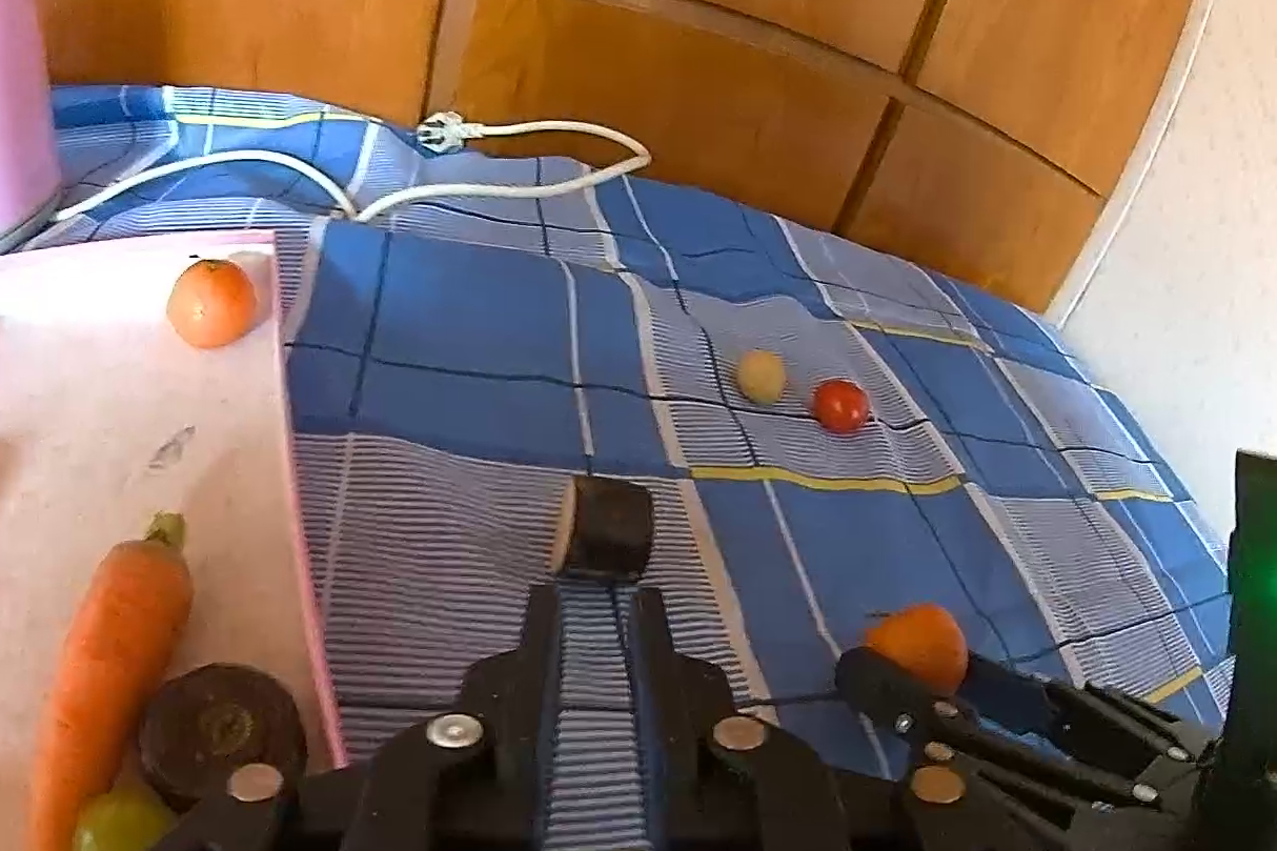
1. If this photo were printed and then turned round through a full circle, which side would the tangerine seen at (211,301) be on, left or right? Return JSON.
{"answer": "left"}
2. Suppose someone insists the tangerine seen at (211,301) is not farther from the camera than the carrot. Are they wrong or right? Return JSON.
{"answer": "wrong"}
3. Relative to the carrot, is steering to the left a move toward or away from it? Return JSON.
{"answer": "toward"}
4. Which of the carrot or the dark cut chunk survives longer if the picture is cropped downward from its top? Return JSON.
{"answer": "the carrot"}
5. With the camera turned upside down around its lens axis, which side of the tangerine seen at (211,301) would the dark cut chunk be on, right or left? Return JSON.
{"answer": "left"}
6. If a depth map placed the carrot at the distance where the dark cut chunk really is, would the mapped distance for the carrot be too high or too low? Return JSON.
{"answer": "too high"}
